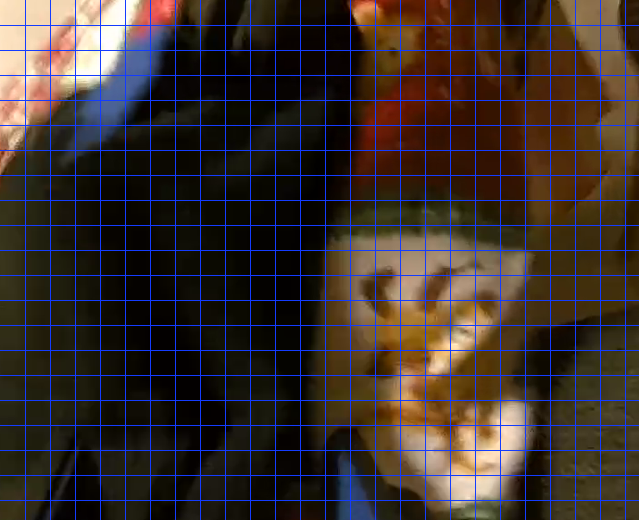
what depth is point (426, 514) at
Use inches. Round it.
approximately 3 in

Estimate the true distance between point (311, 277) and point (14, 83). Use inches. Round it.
approximately 42 in

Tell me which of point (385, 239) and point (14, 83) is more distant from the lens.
point (14, 83)

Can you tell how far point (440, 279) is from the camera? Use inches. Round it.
approximately 5 in

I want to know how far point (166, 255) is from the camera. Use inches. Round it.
approximately 5 in

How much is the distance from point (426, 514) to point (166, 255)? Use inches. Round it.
approximately 3 in

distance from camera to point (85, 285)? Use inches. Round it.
approximately 4 in

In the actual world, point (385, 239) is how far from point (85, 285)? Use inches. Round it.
approximately 3 in

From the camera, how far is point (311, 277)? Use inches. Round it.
approximately 5 in

